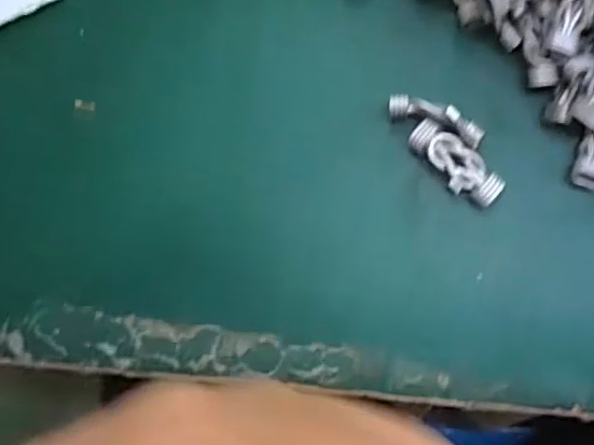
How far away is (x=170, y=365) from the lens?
11.32 inches

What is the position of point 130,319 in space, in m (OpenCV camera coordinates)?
(-0.064, 0.038, 0.293)

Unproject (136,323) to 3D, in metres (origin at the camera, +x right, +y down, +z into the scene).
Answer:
(-0.062, 0.039, 0.292)

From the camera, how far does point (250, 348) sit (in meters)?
0.283

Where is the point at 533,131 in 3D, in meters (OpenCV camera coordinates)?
(0.106, -0.039, 0.271)

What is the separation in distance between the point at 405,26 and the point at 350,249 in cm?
10.6

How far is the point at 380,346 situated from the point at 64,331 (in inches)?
5.01

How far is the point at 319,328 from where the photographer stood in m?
0.279

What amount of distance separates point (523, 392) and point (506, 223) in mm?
69

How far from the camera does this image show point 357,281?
28.0 cm

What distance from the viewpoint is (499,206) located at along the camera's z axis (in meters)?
0.272

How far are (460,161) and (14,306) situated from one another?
0.635ft

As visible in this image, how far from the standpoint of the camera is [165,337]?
290 mm

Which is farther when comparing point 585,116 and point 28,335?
point 28,335

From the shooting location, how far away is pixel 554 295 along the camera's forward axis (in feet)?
0.868

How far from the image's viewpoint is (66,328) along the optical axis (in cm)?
29.5

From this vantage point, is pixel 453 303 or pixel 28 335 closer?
pixel 453 303

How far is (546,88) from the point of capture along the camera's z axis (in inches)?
10.60

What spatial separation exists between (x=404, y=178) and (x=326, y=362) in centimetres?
8.3

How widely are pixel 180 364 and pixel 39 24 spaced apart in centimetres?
16.7
